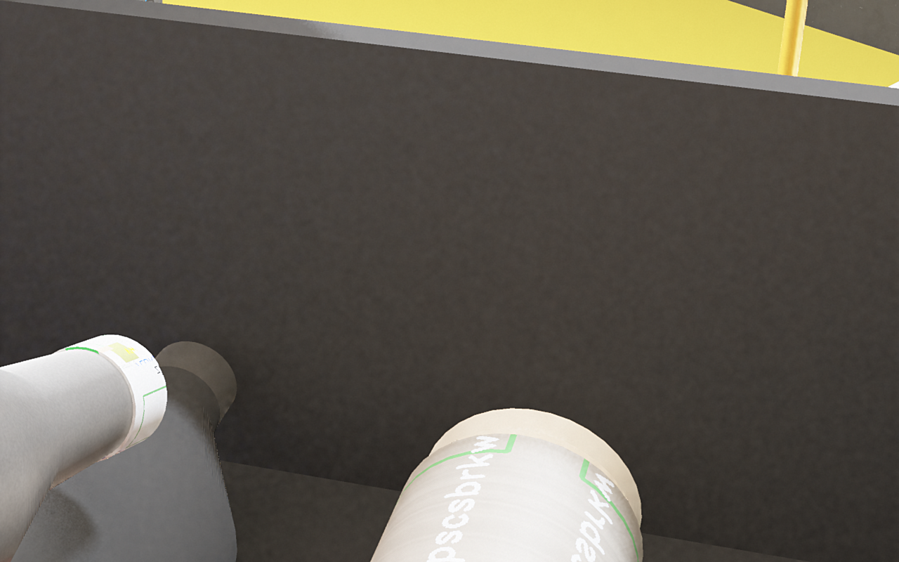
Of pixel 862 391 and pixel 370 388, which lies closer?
pixel 862 391

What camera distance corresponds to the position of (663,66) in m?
0.49

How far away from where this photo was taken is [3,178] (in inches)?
21.98

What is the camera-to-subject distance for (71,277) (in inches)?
22.51

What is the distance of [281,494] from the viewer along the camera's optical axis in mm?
579

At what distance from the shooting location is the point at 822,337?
1.680ft

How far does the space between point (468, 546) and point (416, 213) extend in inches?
5.03

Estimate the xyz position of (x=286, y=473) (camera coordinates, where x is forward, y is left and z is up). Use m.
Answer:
(0.590, 0.058, -0.069)

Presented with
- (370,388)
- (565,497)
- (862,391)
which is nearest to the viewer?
(565,497)

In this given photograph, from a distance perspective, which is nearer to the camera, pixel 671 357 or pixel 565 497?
pixel 565 497

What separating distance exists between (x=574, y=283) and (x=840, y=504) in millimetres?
115

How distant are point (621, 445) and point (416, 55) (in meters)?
0.15

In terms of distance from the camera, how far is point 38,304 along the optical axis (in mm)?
581

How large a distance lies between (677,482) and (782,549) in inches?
1.67

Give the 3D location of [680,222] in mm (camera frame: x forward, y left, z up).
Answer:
(505, -71, 18)

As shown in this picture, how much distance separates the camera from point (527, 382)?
0.55 m

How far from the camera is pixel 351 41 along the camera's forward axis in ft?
1.65

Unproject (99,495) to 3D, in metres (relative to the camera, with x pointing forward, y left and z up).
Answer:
(0.442, 0.094, -0.057)

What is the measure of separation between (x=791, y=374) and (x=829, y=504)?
5.1cm

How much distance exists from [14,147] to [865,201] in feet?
0.91

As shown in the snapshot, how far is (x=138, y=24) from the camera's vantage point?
517 millimetres

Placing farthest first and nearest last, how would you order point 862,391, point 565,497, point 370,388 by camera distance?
1. point 370,388
2. point 862,391
3. point 565,497
